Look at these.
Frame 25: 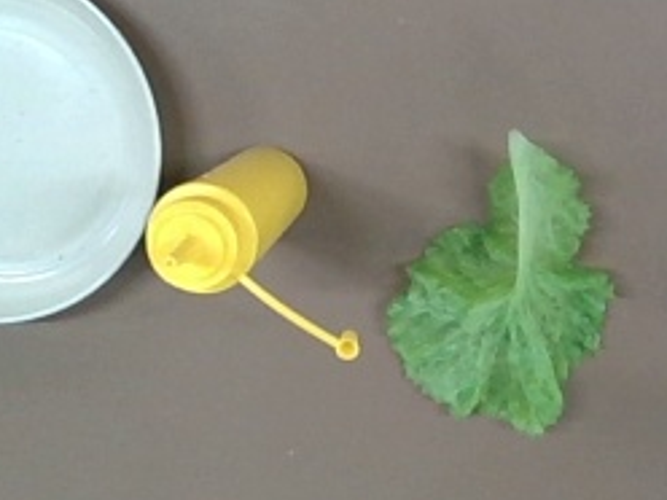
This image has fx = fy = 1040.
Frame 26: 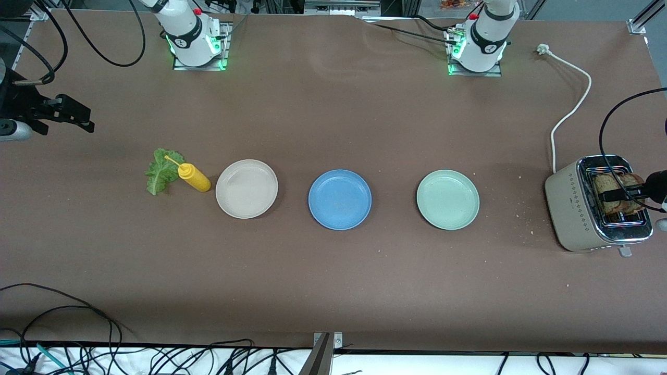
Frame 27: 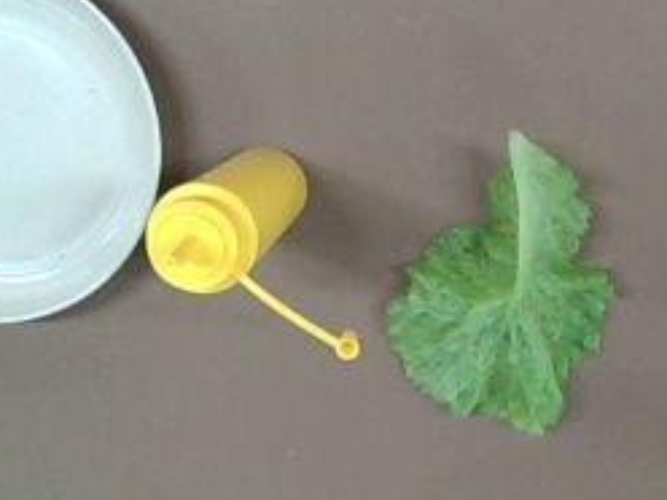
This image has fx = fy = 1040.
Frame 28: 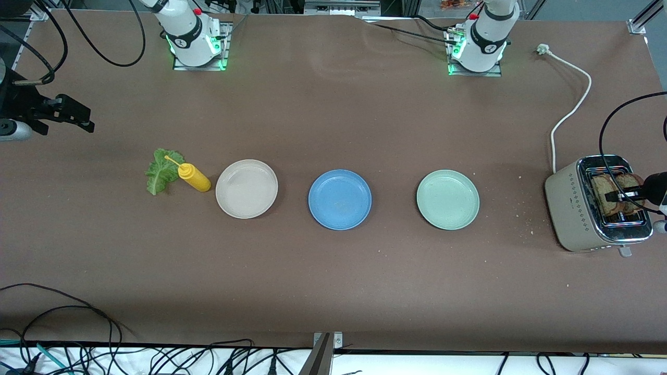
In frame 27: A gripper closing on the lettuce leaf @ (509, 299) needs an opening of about 10.8 cm.
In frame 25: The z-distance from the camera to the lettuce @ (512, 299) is 55.8 cm.
